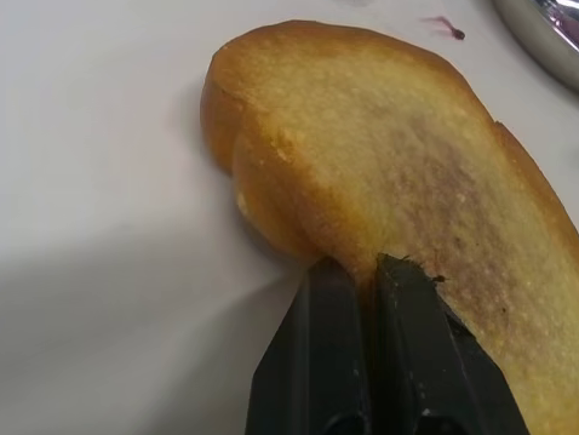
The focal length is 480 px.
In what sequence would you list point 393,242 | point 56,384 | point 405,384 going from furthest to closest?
point 393,242 → point 56,384 → point 405,384

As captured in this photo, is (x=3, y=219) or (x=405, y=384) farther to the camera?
(x=3, y=219)

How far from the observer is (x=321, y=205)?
3.89 inches

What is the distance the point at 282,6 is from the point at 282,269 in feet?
0.35

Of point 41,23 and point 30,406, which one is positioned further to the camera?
point 41,23

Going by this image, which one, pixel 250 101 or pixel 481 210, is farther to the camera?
pixel 481 210

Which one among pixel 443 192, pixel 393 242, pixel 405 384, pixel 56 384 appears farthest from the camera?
pixel 443 192

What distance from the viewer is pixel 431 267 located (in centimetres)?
10.7

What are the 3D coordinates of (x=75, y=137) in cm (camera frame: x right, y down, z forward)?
(-4.7, -1.7, 10.8)

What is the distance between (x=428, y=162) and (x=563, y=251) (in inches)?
2.03

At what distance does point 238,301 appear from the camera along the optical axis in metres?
0.10

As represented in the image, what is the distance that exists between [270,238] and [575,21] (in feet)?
1.05

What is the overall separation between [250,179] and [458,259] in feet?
0.17

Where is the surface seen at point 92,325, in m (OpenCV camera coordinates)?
(-0.036, 0.020, 0.090)

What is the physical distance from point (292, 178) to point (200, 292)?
31 mm

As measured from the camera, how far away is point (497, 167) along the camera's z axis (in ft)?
0.47

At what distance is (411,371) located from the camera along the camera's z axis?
62 mm

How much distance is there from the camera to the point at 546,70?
26.7 cm

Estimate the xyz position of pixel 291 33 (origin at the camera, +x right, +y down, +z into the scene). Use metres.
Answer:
(0.000, -0.047, 0.125)

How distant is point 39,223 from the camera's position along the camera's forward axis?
0.314ft

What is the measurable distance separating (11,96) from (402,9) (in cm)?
17.3

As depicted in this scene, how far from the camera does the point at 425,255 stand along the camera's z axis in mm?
108

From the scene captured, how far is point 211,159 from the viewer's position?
0.12 metres
